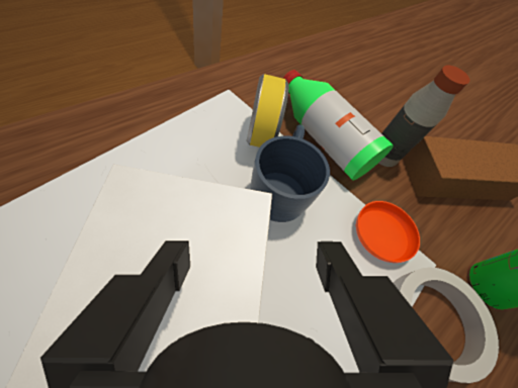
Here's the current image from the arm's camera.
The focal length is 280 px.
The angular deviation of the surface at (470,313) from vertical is 0°.
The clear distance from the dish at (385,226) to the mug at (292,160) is 0.06 m.
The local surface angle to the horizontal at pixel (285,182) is 1°.
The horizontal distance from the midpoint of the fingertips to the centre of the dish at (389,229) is 0.19 m.
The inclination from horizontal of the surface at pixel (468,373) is 0°.
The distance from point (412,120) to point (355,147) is 0.07 m.
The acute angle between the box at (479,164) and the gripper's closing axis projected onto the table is 3°.
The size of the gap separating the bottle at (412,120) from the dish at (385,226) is 0.07 m.
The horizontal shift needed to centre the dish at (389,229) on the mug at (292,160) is 0.13 m.
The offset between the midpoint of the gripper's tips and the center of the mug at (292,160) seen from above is 0.12 m.
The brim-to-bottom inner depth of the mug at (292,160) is 0.06 m.
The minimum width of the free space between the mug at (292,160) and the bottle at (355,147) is 0.02 m.
